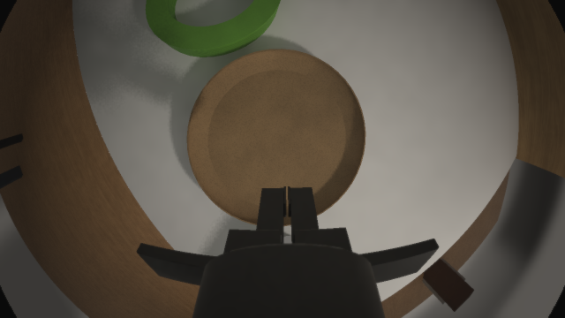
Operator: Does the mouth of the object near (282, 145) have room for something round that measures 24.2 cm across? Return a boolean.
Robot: false
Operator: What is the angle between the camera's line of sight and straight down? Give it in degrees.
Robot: 18
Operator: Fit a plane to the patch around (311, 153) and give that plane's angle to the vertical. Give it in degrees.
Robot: 90
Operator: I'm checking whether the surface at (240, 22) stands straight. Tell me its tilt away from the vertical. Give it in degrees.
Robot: 90
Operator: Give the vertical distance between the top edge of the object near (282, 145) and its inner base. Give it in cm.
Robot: 1.1
